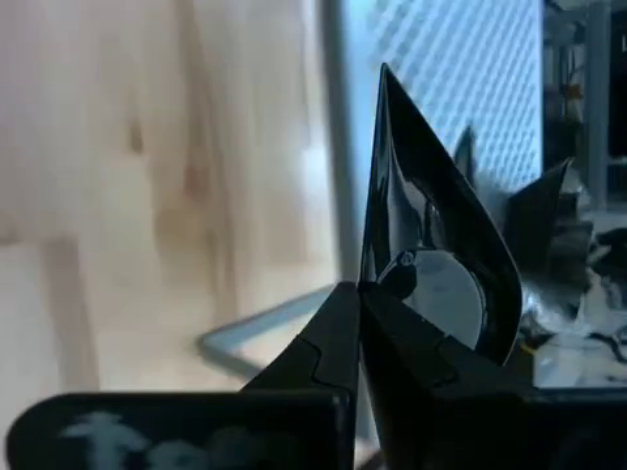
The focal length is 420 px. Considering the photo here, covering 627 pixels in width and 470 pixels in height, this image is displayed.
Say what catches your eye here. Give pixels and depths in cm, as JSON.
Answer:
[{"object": "leaf-shaped plate", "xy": [435, 261], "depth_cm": 12.0}]

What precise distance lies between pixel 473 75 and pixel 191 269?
0.715 ft

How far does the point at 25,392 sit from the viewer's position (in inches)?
9.03

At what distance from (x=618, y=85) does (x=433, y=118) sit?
8.804 feet

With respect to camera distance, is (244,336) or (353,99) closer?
(353,99)

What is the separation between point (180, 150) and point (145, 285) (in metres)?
0.090

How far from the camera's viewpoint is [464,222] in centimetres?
12.3

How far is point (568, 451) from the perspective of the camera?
3.7 cm

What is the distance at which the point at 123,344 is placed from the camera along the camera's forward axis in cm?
26.6

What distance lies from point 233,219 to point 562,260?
0.761 feet

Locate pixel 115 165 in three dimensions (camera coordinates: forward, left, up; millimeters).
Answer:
(255, 117, 41)

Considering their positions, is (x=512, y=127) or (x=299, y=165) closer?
(x=512, y=127)

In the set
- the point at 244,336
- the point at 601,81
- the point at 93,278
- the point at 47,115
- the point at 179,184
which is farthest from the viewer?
the point at 601,81

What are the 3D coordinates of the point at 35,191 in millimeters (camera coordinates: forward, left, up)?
(227, 146, 23)

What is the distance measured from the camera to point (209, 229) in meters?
0.305

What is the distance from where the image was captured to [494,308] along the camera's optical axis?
12.4 centimetres

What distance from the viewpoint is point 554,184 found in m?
0.264

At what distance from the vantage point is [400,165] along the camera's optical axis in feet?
0.390
